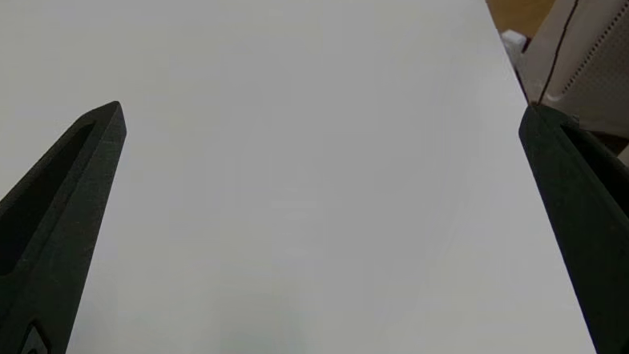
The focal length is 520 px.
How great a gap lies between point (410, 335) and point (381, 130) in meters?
0.180

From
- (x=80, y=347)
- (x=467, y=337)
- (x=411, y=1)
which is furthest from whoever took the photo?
(x=411, y=1)

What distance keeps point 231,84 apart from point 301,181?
4.64 inches

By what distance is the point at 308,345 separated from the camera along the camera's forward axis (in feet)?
1.021

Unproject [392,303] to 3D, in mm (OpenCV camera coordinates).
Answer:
(48, 80, 342)

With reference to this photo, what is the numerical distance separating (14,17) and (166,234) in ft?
0.902

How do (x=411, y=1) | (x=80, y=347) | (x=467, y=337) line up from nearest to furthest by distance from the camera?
(x=80, y=347) < (x=467, y=337) < (x=411, y=1)

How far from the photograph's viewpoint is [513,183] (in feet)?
1.442

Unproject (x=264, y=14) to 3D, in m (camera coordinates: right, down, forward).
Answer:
(-0.052, -0.168, 0.524)

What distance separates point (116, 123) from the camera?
120mm

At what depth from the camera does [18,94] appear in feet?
1.259

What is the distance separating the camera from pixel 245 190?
1.224 feet

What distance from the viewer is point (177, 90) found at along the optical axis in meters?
0.424

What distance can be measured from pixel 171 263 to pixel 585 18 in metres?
1.471

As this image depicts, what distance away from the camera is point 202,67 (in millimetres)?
450

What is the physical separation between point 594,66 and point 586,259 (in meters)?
1.528

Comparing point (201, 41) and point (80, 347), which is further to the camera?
point (201, 41)

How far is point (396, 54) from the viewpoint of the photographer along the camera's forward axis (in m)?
0.527

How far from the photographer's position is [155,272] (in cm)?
31.7

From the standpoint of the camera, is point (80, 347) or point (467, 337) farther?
point (467, 337)

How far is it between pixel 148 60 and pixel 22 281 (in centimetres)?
39.7

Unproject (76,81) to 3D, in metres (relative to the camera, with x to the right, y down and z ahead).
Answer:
(-0.195, -0.078, 0.405)

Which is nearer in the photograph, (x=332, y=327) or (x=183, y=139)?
(x=332, y=327)
